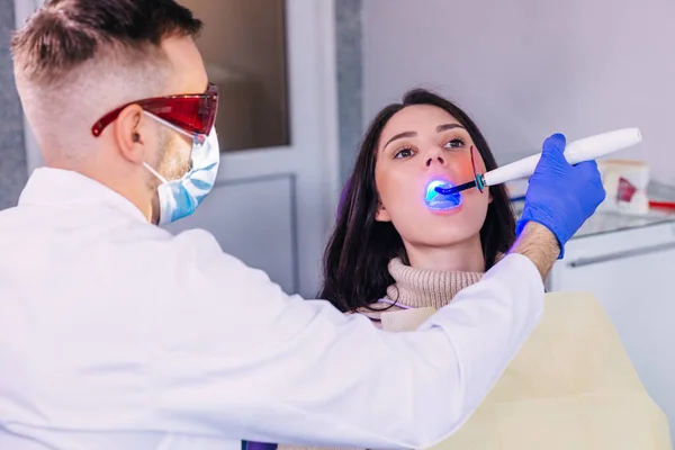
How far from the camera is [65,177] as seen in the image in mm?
1048

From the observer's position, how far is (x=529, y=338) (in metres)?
1.53

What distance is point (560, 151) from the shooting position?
1.28 m

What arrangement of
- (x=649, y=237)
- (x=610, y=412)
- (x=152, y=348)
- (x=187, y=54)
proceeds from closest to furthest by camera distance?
(x=152, y=348)
(x=187, y=54)
(x=610, y=412)
(x=649, y=237)

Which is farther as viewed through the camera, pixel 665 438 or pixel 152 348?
pixel 665 438

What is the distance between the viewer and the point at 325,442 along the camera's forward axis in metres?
1.02

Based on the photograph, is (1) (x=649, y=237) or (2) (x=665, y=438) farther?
(1) (x=649, y=237)

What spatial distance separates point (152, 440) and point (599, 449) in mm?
724

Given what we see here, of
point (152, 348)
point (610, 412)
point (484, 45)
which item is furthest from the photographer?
point (484, 45)

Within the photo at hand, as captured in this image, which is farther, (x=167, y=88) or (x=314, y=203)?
(x=314, y=203)

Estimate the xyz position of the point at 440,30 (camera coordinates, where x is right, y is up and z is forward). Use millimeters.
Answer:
(316, 597, 2863)

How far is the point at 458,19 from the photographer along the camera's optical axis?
2789 millimetres

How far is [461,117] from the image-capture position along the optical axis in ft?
5.32

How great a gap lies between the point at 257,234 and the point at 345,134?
0.47m

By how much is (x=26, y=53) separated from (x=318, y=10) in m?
2.08

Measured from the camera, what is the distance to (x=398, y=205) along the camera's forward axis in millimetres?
1556

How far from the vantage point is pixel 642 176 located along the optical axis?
2.12 meters

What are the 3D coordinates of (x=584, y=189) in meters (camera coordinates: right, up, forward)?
(0.34, 0.05, 1.27)

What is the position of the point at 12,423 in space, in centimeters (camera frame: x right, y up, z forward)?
(-35, -21, 100)

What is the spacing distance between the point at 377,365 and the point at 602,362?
2.21 feet

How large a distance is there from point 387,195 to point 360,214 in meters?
0.09

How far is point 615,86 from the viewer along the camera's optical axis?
2.33 meters

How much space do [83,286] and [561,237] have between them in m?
0.61
